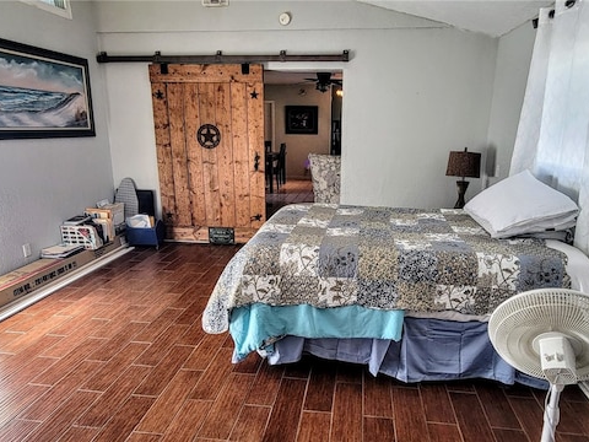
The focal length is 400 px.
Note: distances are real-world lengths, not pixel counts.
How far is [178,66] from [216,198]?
4.89 ft

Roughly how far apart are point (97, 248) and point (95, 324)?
1443 millimetres

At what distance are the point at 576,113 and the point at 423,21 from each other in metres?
2.17

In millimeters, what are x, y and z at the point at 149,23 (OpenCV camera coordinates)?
(-1559, -2119, 4370)

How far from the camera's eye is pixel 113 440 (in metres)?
1.78

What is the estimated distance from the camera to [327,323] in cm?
212

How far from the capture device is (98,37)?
447 centimetres

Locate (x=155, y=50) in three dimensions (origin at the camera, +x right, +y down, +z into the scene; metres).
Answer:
(-1.52, -1.86, 4.44)

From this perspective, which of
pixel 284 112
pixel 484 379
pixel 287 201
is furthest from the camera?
pixel 284 112

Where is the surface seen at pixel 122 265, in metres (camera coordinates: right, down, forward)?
(-1.69, 0.44, 3.99)

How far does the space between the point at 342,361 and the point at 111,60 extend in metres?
4.06

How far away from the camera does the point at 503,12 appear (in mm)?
3135

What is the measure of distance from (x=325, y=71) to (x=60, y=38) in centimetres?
264

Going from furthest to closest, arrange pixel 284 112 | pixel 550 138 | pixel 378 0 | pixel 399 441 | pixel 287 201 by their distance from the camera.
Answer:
pixel 284 112 → pixel 287 201 → pixel 378 0 → pixel 550 138 → pixel 399 441

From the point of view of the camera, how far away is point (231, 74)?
4.37 meters

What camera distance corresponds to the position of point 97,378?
222 cm

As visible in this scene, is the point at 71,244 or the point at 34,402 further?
the point at 71,244

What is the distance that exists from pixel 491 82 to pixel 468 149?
68 cm

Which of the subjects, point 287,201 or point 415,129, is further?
point 287,201

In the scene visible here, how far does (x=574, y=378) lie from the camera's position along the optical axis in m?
1.02

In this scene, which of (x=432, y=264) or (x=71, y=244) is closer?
(x=432, y=264)

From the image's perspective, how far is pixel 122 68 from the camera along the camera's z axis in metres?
4.53

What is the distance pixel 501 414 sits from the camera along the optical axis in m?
1.90
